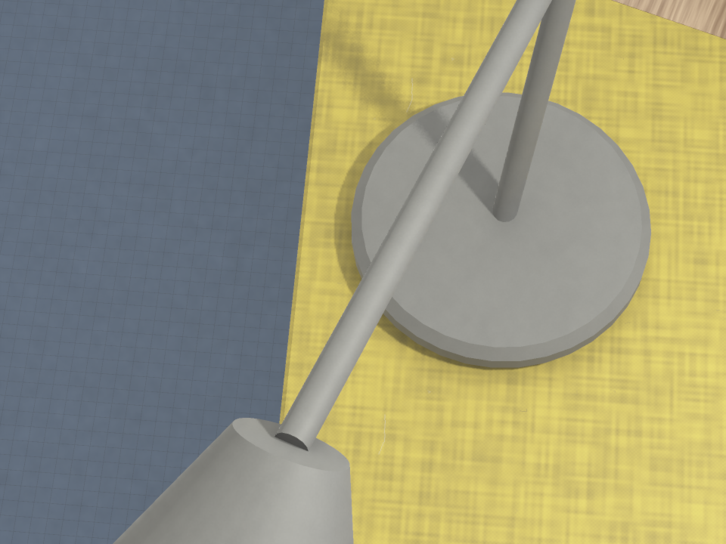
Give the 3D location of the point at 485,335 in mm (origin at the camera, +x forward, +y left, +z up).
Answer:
(832, -56, -29)

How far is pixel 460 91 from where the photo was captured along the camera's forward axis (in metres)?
0.907

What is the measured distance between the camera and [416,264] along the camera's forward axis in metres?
0.848

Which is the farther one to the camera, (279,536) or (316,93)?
(316,93)

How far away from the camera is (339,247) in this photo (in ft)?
2.859

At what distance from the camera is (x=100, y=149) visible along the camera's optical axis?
5.480 feet

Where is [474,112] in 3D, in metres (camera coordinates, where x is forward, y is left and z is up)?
(0.654, -0.040, 0.057)

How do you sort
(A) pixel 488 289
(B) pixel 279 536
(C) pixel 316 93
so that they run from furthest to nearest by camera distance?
(C) pixel 316 93
(A) pixel 488 289
(B) pixel 279 536

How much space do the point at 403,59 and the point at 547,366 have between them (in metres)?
0.179

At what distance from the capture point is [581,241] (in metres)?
0.852

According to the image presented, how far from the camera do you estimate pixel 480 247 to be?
2.792 feet

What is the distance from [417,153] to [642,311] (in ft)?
0.430

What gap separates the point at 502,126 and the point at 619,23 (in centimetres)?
9.5

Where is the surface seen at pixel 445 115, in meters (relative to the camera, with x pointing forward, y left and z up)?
(0.880, -0.040, 0.076)

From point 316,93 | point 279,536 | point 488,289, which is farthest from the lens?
point 316,93

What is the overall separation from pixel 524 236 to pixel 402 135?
0.078 metres

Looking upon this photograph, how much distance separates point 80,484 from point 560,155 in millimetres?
781

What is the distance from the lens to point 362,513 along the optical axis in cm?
81.6

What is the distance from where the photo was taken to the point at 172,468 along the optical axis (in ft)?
5.060

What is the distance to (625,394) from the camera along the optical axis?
839 mm

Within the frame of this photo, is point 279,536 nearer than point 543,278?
Yes
